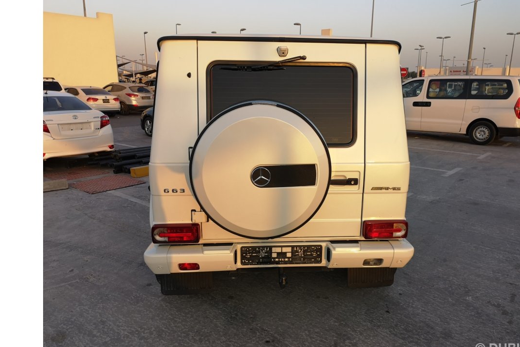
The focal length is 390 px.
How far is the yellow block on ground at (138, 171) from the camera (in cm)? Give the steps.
Edge pixels: (130, 173), (148, 170)
Real span: about 36.6 cm
Span in pixels = sqrt((148 - 130)^2 + (173 - 170)^2) = 18 px
Depth = focal length * real span / span in pixels = 390 * 36.6 / 18 = 793.0 cm
